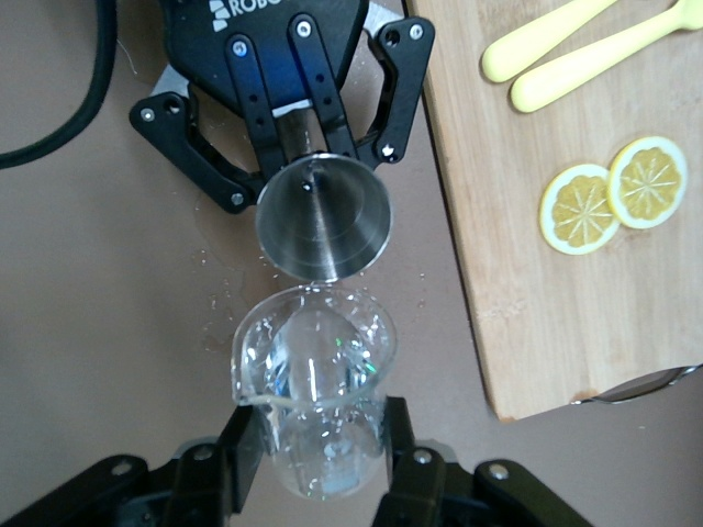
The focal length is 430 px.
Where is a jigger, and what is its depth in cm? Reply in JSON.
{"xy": [324, 231], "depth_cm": 15.6}
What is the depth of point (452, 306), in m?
0.307
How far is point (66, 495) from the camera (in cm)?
9.8
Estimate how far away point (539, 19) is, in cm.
23.8
